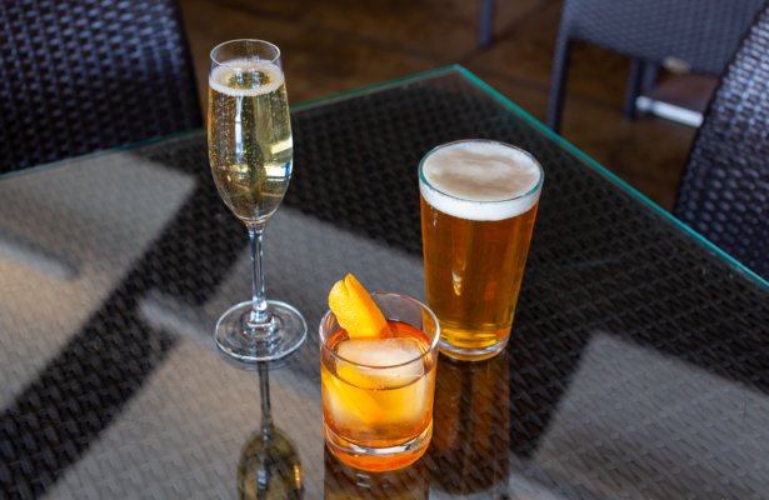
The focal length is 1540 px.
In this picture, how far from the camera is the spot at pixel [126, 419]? The camera sees the spot at pixel [126, 419] at a depth of 110.1 cm.
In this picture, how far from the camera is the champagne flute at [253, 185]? The camera sees the champagne flute at [253, 185] at a depth of 112.9 cm.
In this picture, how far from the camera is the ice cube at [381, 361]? The camera sees the ice cube at [381, 361] at a depth of 103.2 cm.
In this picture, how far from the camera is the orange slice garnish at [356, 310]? The camera sees the orange slice garnish at [356, 310] at a depth of 105.7 cm.
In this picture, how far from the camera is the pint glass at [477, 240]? The camera sees the pint glass at [477, 240] at a depth of 110.9 cm.
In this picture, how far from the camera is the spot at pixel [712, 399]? The camera sees the spot at pixel [712, 399] at a depth of 113.7 cm.
